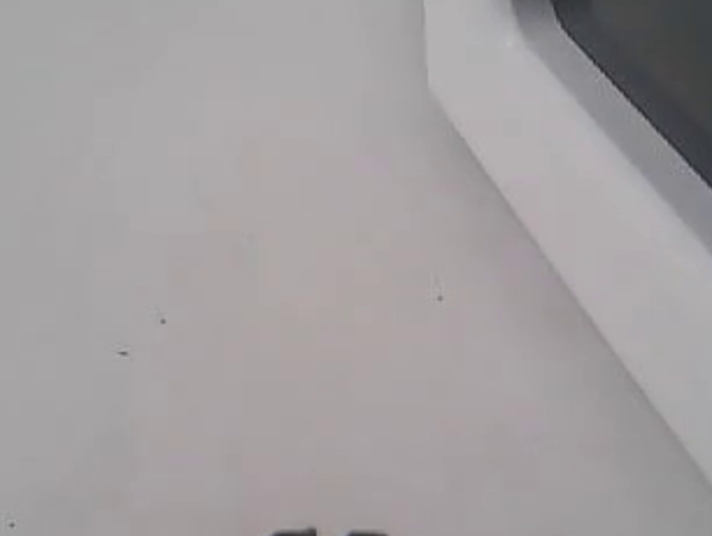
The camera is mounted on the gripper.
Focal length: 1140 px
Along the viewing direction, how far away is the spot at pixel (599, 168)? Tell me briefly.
Seen from the camera, the spot at pixel (599, 168) lies at a depth of 288 millimetres.
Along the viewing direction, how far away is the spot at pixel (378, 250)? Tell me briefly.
Seen from the camera, the spot at pixel (378, 250) lies at a depth of 363 millimetres.
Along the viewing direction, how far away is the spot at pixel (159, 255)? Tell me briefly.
Seen from the camera, the spot at pixel (159, 255) lies at a depth of 367 millimetres.
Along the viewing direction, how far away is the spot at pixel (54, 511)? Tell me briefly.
Seen from the camera, the spot at pixel (54, 511) lies at a depth of 292 millimetres.
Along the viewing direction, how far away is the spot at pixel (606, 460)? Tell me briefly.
Seen from the camera, the spot at pixel (606, 460) lies at a depth of 297 millimetres.
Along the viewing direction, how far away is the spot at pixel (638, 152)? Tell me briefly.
Seen from the camera, the spot at pixel (638, 152) lies at a depth of 279 millimetres.
